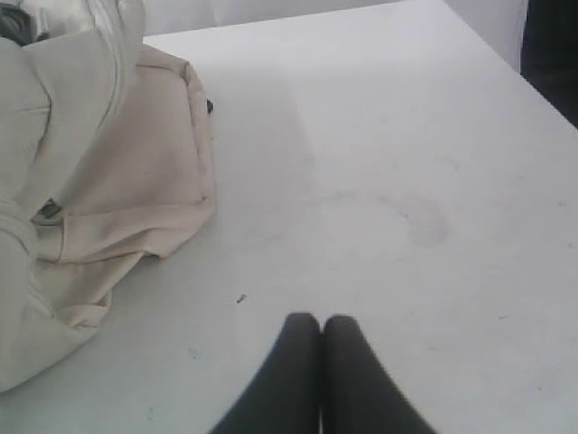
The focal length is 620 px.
Pick the farther one: the duffel bag at pixel x=45, y=173 or point x=115, y=264.

Point x=115, y=264.

Estimate the extra distance from the camera to point x=385, y=88 compared with point x=30, y=35.

204 millimetres.

Let me know the depth of point x=194, y=345.

330 millimetres.

